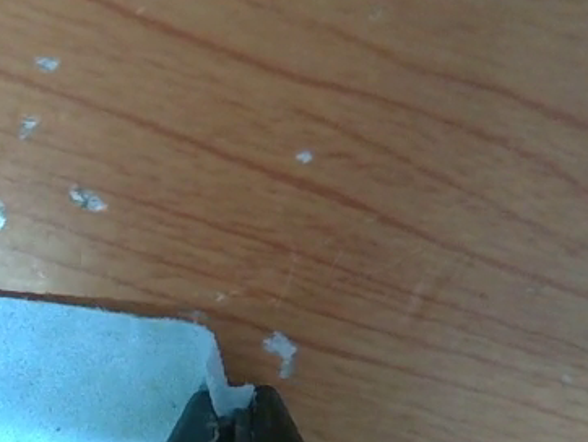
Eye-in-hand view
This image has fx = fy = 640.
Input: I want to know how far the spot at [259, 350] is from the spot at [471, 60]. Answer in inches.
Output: 1.9
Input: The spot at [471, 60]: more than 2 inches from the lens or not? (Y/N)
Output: Y
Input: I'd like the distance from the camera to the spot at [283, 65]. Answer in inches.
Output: 3.2
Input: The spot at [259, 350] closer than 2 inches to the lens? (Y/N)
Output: N
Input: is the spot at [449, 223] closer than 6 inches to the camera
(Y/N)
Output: Y
